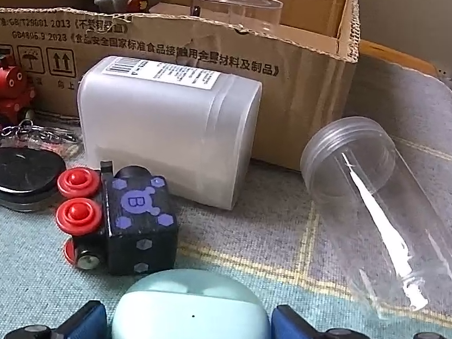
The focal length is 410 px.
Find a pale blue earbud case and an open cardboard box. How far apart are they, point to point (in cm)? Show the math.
Pale blue earbud case: at (190, 330), depth ≈ 12.7 cm
Open cardboard box: at (160, 46), depth ≈ 19.7 cm
Offset in the image plane ≈ 12.6 cm
Depth offset = 19.7 − 12.7 = 7.0 cm
Straight-line distance = √(offset in the image plane² + depth offset²) = √(12.6² + 7.0²) = 14.4 cm
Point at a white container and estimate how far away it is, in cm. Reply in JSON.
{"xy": [165, 127], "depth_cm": 18.0}
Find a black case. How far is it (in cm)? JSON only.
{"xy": [8, 173], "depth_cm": 20.4}
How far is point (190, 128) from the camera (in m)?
0.18
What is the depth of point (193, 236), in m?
0.20
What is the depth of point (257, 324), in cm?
13.1
